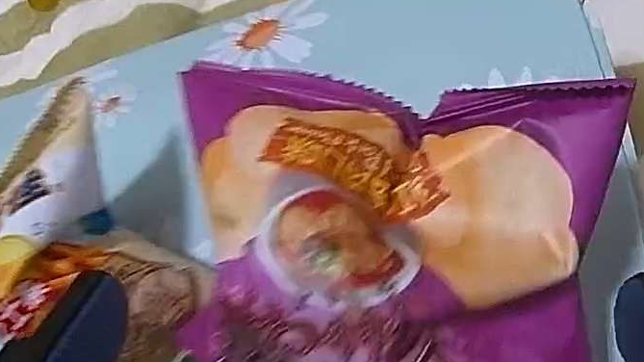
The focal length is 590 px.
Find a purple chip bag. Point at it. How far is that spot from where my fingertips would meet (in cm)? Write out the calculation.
Where the fingertips would meet: at (373, 276), depth ~ 12.9 cm
Purple chip bag: at (394, 255), depth ~ 12.8 cm
Ahead = object depth - fingertip depth = 12.8 - 12.9 = -0.1 cm
Right of the fingertips ~ 0.5 cm
Down from the fingertips ~ -0.5 cm
Distance = sqrt(ahead**2 + right**2 + down**2) = sqrt((-0.1)**2 + 0.5**2 + (-0.5)**2) = 0.7 cm
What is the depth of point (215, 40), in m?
0.290
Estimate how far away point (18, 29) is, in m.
0.670
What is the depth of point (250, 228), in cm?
13.4
